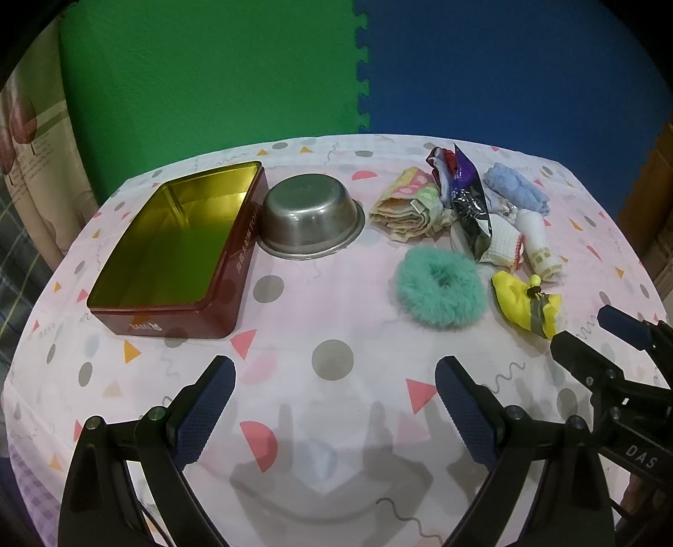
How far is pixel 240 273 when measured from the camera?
23.3 cm

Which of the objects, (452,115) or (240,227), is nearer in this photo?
(240,227)

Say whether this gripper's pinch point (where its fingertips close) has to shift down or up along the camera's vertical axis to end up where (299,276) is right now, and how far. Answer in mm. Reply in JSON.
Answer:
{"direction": "up", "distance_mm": 44}

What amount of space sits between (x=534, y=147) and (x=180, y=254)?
2.502ft

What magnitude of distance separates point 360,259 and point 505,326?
0.156 metres

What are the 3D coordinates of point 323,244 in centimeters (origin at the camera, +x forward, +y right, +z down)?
(26.2, -1.2, -4.2)

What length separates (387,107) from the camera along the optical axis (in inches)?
16.77

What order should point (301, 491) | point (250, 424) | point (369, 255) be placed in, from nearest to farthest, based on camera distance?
1. point (301, 491)
2. point (250, 424)
3. point (369, 255)

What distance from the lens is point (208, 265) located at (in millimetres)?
265

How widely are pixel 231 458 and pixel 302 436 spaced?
0.177ft

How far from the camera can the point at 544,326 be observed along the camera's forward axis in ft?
0.519

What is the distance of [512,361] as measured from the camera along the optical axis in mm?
176

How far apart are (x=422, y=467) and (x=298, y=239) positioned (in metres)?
0.228

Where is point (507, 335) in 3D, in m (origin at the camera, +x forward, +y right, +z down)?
(0.191, 0.152, 0.044)

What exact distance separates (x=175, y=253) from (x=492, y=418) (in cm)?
34.5

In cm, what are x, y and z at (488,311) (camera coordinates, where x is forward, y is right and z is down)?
(20.9, 14.1, 2.3)

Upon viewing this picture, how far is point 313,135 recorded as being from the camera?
47.4 cm

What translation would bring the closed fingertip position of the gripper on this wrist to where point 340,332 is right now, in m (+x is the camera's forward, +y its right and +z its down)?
(0.077, 0.004, 0.002)

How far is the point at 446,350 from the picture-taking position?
7.52 inches

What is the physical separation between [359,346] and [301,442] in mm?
86

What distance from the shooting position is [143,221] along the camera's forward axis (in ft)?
0.914

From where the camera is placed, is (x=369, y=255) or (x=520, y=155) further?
(x=520, y=155)

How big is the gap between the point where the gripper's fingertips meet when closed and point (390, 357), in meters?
0.077

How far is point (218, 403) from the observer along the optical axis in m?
0.089

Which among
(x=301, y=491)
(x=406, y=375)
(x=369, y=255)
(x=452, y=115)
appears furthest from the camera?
(x=452, y=115)

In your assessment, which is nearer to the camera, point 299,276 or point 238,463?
point 238,463

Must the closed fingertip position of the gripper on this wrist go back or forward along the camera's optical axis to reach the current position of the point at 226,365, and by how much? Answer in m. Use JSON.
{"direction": "back", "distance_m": 0.031}
